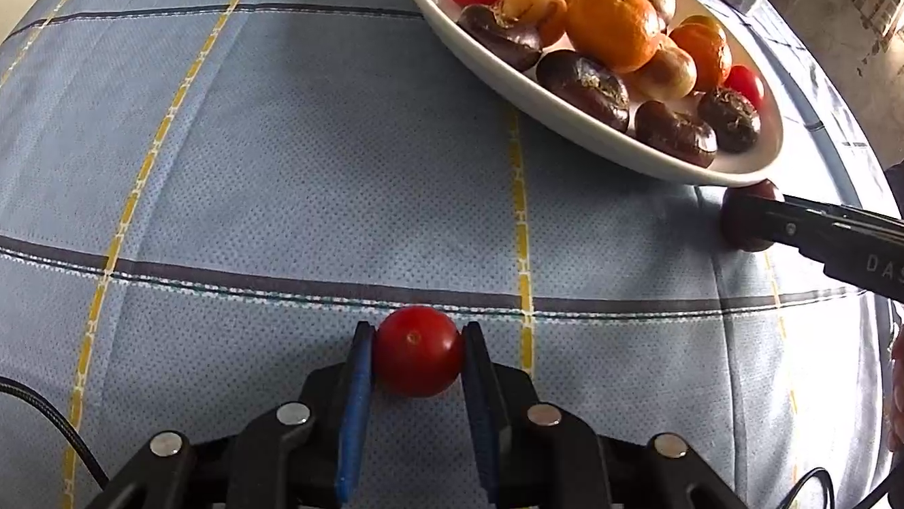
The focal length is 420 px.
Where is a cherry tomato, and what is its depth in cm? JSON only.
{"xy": [742, 78], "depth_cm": 18.9}
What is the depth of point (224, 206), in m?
0.147
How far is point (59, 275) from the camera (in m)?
0.122
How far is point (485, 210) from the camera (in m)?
0.161
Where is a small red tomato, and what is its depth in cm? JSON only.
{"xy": [416, 345], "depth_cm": 11.0}
